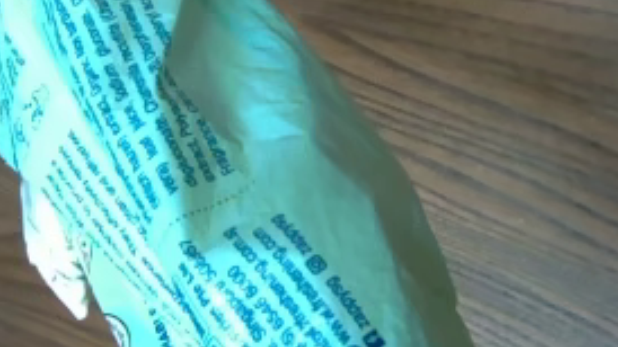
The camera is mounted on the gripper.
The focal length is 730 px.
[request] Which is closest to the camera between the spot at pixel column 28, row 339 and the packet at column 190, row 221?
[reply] The packet at column 190, row 221
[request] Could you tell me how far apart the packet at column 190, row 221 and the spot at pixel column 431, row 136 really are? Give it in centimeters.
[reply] 21 cm
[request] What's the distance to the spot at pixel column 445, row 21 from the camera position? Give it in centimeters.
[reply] 27 cm
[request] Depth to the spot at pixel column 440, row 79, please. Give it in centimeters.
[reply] 28 cm
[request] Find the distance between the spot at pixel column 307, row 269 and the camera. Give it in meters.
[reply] 0.08 m
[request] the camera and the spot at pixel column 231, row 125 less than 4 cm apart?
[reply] No
